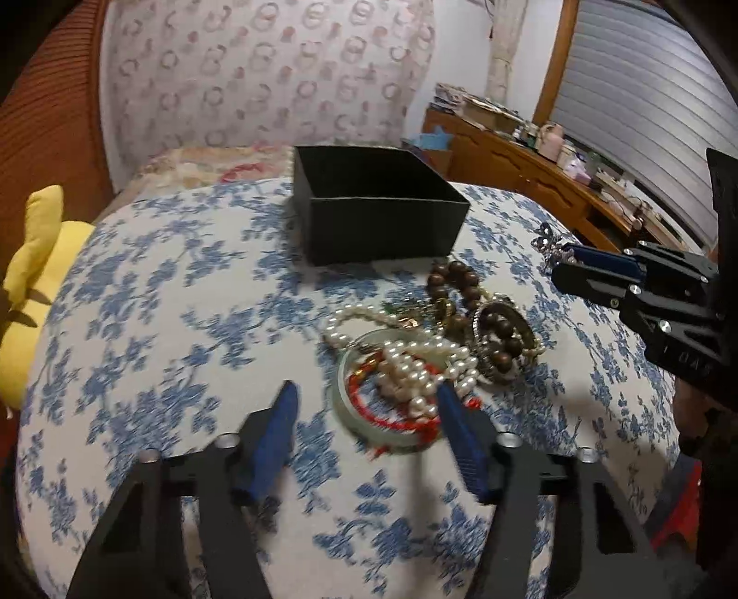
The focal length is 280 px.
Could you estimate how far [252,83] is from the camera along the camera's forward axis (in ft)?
4.244

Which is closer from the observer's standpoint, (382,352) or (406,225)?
(382,352)

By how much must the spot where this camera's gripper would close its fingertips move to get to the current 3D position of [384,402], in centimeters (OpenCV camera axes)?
(0.9, 1.3, 1.8)

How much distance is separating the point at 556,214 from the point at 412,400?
1.445 m

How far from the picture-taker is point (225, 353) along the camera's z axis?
15.0 cm

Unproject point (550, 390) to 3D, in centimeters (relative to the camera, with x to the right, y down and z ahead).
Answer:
(13.0, 5.5, 16.8)

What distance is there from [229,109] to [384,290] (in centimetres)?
201.6

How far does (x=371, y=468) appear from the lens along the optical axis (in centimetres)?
12.3

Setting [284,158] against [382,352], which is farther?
[284,158]

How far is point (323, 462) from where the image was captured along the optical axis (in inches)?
4.78

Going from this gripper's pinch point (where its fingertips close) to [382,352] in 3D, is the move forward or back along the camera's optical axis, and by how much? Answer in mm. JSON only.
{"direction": "forward", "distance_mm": 32}

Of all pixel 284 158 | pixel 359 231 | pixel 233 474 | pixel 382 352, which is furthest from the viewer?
pixel 284 158

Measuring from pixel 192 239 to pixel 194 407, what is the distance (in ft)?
0.518

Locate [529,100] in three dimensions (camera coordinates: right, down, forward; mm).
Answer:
(1145, -1517, 1337)

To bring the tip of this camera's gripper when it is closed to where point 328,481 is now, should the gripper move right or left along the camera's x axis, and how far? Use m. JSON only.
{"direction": "left", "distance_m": 0.019}

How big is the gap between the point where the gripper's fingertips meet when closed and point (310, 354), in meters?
0.046

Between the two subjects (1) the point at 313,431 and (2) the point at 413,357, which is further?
(2) the point at 413,357

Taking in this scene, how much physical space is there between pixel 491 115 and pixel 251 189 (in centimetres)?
173.8

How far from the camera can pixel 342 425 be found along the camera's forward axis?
5.36 inches

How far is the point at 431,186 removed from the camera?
0.249 metres

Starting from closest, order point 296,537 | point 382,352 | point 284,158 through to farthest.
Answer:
point 296,537
point 382,352
point 284,158

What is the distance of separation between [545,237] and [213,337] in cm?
21.1

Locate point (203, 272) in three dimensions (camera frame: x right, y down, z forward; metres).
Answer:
(-0.126, -0.032, 0.189)

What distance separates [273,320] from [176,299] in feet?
0.256

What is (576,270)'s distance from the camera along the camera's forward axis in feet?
0.386

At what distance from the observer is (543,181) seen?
1.145 metres

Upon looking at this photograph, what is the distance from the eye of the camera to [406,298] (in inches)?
8.00
